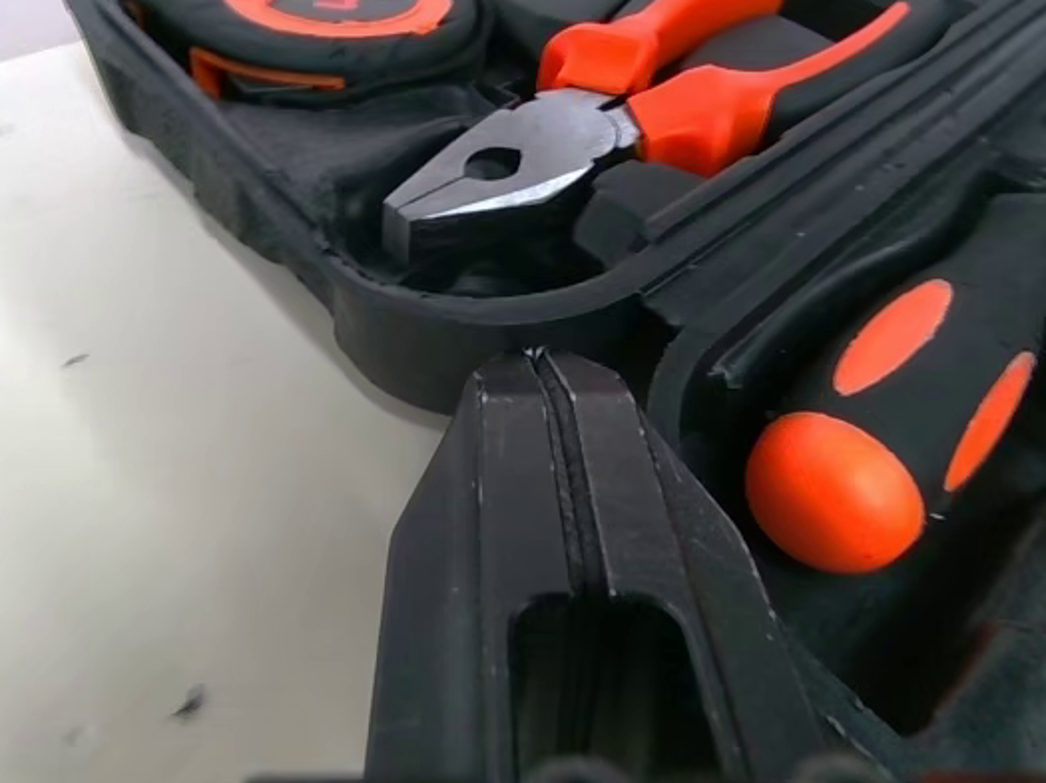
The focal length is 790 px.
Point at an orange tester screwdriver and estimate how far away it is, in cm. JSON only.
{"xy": [907, 403], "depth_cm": 9.9}
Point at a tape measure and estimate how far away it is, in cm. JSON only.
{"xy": [323, 14], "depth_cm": 13.8}
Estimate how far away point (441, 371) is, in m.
0.10
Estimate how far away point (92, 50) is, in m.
0.14
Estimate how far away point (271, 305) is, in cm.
13.5
